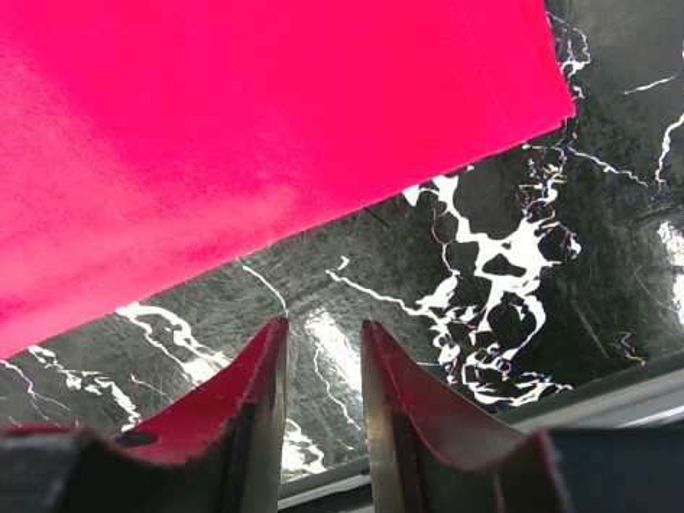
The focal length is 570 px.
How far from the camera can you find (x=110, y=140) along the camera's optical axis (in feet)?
0.562

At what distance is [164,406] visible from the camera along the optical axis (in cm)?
26.0

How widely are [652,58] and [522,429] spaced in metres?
0.185

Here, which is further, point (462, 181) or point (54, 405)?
point (54, 405)

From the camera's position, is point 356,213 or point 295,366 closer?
point 356,213

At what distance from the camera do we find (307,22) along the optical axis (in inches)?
6.06

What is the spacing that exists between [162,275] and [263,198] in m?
0.050

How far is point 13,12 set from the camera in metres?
0.148

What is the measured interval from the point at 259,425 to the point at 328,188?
10.6 cm

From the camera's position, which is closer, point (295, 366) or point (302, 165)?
point (302, 165)

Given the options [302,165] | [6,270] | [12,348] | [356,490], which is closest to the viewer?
[302,165]

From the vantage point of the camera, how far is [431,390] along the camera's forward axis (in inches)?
3.80

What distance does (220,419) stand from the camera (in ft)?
0.274

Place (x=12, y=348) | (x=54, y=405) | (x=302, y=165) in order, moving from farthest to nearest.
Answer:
(x=54, y=405)
(x=12, y=348)
(x=302, y=165)

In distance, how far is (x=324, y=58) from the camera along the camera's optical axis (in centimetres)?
16.0

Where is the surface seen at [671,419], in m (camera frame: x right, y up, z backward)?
(0.168, -0.083, -0.289)

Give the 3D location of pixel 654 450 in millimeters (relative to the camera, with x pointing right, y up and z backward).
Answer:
(19, -12, -34)

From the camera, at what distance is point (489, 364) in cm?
25.5

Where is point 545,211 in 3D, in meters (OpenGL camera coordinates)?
(0.074, 0.016, -0.207)

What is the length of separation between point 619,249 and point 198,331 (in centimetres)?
17.0

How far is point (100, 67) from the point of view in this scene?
0.518 ft

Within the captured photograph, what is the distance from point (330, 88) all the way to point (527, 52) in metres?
0.056

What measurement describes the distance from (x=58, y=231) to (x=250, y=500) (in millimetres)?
143
